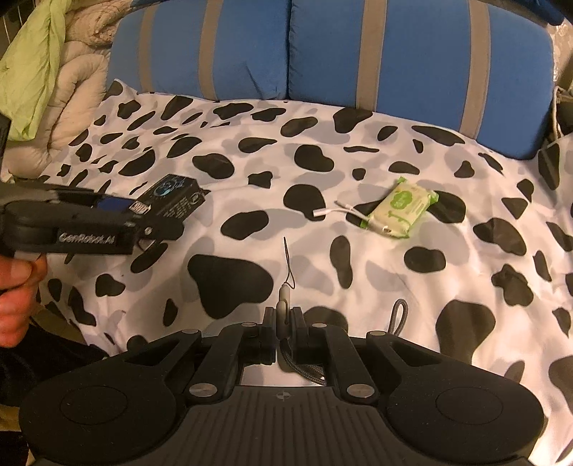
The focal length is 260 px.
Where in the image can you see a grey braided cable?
[282,308]

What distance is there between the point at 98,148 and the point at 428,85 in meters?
0.77

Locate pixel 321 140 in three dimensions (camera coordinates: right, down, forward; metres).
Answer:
(0.069, -0.196, 0.454)

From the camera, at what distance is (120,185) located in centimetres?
42.8

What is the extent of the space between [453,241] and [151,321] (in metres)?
0.37

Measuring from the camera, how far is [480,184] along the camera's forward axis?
0.32m

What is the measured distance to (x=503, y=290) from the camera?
8.85 inches

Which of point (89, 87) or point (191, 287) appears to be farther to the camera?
point (89, 87)

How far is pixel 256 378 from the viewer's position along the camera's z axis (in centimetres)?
23.1

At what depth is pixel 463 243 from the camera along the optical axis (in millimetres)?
278

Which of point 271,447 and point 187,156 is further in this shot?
point 187,156

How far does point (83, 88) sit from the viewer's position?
0.52m

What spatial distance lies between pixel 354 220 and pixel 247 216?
0.14m

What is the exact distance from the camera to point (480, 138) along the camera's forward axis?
39.2cm

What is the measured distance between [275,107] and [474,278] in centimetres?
49.7

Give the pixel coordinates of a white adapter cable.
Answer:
(344,211)

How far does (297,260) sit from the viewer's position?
0.971 feet

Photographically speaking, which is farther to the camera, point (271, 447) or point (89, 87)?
point (89, 87)

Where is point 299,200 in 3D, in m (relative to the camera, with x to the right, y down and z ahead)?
(0.022, -0.065, 0.359)
